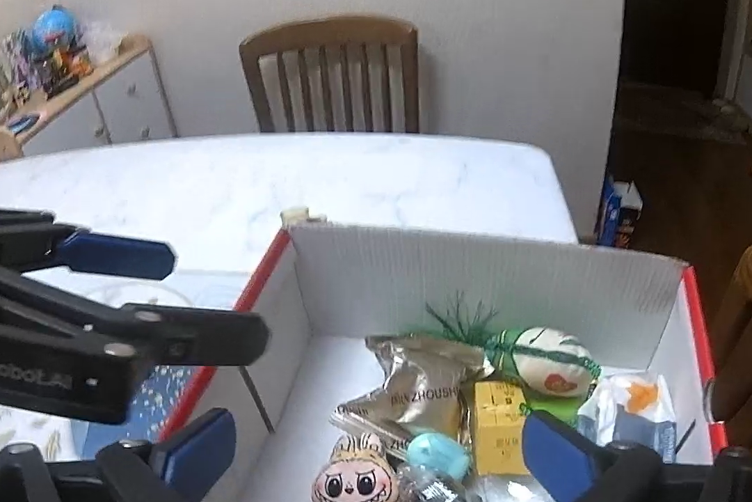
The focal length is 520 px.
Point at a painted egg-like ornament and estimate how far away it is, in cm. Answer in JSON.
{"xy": [545, 359], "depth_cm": 30.8}
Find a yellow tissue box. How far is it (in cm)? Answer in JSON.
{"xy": [499, 418], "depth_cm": 28.4}
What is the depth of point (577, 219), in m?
1.511
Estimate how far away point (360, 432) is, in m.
0.320
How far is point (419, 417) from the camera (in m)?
0.322
